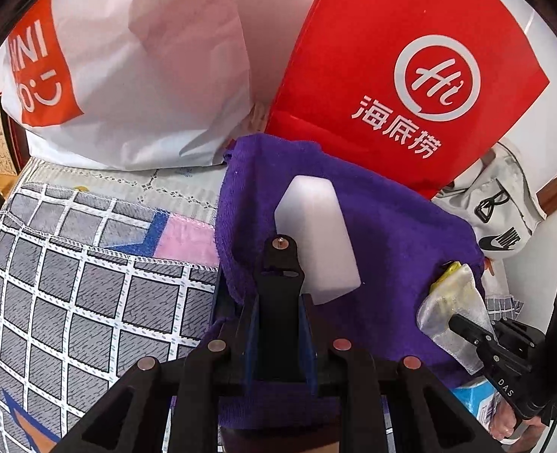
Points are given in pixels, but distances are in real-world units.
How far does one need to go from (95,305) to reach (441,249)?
0.366m

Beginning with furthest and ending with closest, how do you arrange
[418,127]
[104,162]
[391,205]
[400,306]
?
[391,205] > [400,306] > [418,127] > [104,162]

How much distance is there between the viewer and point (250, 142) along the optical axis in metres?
0.177

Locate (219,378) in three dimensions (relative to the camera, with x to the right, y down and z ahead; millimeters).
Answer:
(-20, 51, 64)

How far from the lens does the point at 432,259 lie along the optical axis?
0.237 m

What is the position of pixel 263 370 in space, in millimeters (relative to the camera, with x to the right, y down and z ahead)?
(-8, 72, 100)

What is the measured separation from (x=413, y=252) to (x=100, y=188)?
1.053 feet

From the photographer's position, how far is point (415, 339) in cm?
17.9

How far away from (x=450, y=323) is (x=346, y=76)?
24.3 centimetres

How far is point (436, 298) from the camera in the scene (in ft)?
0.611

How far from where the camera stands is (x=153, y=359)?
64 millimetres

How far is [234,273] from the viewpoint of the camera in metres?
0.130

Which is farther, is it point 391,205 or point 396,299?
point 391,205

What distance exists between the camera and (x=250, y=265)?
0.153 m

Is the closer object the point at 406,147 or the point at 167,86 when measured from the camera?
the point at 167,86

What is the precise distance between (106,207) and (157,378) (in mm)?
147

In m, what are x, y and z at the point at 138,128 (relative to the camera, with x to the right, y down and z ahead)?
(-0.091, -0.066, 0.122)

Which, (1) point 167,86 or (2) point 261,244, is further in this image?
(2) point 261,244

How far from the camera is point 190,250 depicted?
6.26 inches

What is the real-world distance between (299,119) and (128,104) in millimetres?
144

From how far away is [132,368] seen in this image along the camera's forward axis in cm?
5.8

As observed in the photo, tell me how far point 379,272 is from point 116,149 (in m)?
0.244

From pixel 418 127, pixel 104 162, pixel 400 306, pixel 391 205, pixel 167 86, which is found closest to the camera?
pixel 167 86
